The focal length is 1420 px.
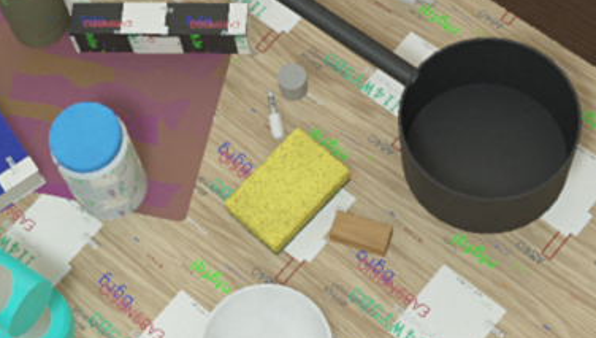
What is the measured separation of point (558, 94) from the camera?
1.398m

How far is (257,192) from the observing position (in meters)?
1.413

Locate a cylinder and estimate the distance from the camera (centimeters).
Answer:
[292, 81], 145.6 centimeters

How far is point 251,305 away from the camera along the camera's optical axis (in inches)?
54.45

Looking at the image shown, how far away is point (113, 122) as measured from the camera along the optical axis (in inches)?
52.41

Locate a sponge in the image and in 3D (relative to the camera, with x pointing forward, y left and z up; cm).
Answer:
(287, 191), at (141.2, 1.0, -2.2)

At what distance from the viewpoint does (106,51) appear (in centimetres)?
151.4

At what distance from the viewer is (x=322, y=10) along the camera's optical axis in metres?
1.388

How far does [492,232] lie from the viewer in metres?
1.403

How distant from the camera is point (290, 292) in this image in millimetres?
1371
